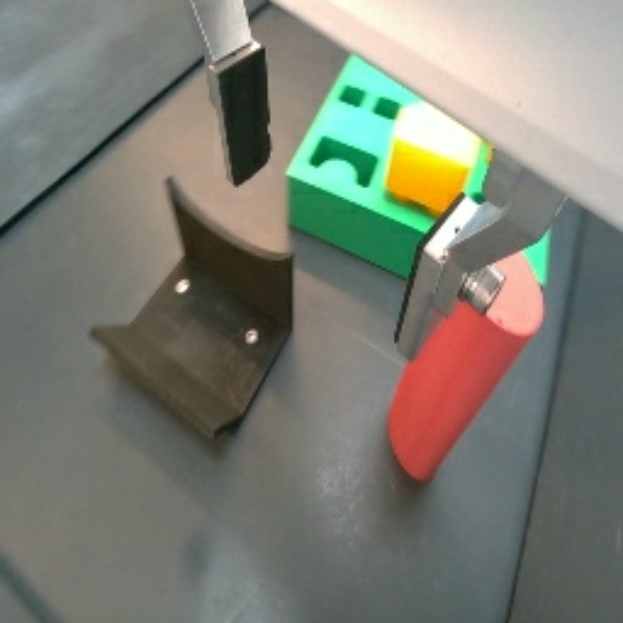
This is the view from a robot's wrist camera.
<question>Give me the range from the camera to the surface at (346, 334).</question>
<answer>335 millimetres</answer>
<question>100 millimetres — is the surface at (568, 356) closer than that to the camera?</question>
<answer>No</answer>
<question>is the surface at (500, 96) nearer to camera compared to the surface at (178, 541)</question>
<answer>Yes</answer>
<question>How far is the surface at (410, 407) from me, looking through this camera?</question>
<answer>247 millimetres</answer>
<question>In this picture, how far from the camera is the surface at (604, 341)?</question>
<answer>302 millimetres</answer>
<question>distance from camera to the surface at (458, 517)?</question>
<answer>271 millimetres</answer>
